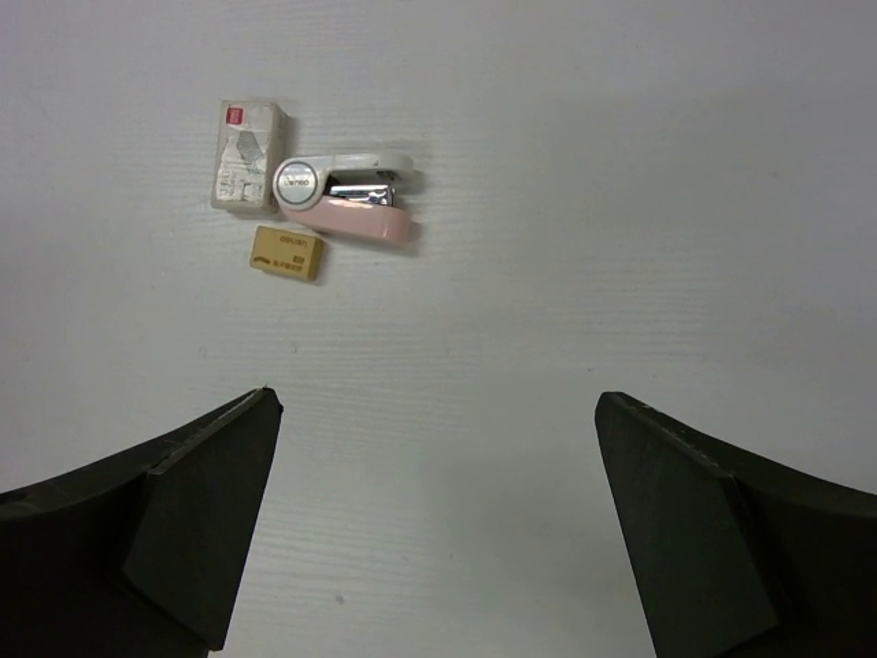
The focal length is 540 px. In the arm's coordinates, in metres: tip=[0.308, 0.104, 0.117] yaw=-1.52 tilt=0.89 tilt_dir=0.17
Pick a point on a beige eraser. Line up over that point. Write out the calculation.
Beige eraser: at (281, 252)
Going straight down, the gripper lands at: (474, 375)
Gap right in the image ≈ -0.095 m
Gap up in the image ≈ 0.062 m
Image right, in the arm's axes = (cos(yaw), sin(yaw)) = (cos(-1.52), sin(-1.52)) = (0.051, -0.999)
Image up, in the arm's axes = (-sin(yaw), cos(yaw)) = (0.999, 0.051)
Move = gap right * image right + gap up * image up = -0.095 * (0.051, -0.999) + 0.062 * (0.999, 0.051) = (0.057, 0.098) m
Target = tip + move = (0.308, 0.104) + (0.057, 0.098) = (0.365, 0.202) m
Distance to move = sqrt(0.057^2 + 0.098^2) = 0.113 m
Already lined up (within 0.02 m)? 0.113 >= 0.02, so no
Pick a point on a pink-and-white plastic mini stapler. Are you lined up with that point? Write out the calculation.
Pink-and-white plastic mini stapler: at (343, 195)
Going straight down, the gripper lands at: (474, 375)
Gap right in the image ≈ -0.060 m
Gap up in the image ≈ 0.086 m
Image right, in the arm's axes = (cos(yaw), sin(yaw)) = (cos(-1.52), sin(-1.52)) = (0.051, -0.999)
Image up, in the arm's axes = (-sin(yaw), cos(yaw)) = (0.999, 0.051)
Move = gap right * image right + gap up * image up = -0.060 * (0.051, -0.999) + 0.086 * (0.999, 0.051) = (0.083, 0.064) m
Target = tip + move = (0.308, 0.104) + (0.083, 0.064) = (0.391, 0.168) m
Distance to move = sqrt(0.083^2 + 0.064^2) = 0.105 m
Lined up (within 0.02 m)? 0.105 >= 0.02, so no
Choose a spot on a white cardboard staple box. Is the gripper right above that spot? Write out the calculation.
White cardboard staple box: at (251, 124)
Going straight down, the gripper lands at: (474, 375)
Gap right in the image ≈ -0.110 m
Gap up in the image ≈ 0.127 m
Image right, in the arm's axes = (cos(yaw), sin(yaw)) = (cos(-1.52), sin(-1.52)) = (0.051, -0.999)
Image up, in the arm's axes = (-sin(yaw), cos(yaw)) = (0.999, 0.051)
Move = gap right * image right + gap up * image up = -0.110 * (0.051, -0.999) + 0.127 * (0.999, 0.051) = (0.121, 0.116) m
Target = tip + move = (0.308, 0.104) + (0.121, 0.116) = (0.429, 0.220) m
Distance to move = sqrt(0.121^2 + 0.116^2) = 0.168 m
Lined up (within 0.02 m)? 0.168 >= 0.02, so no
